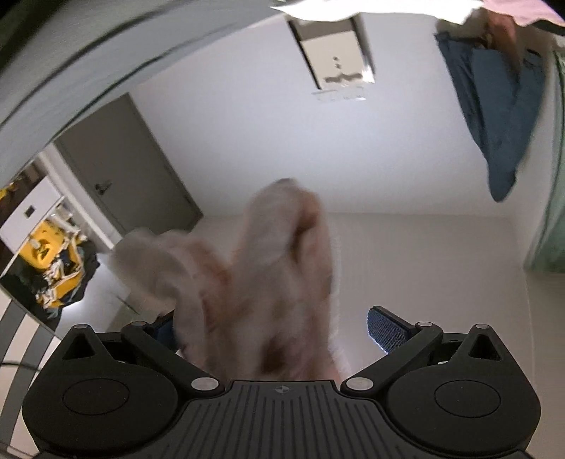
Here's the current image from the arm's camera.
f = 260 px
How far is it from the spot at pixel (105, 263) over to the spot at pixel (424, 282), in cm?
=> ~235 cm
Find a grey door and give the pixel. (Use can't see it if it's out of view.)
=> (123, 170)
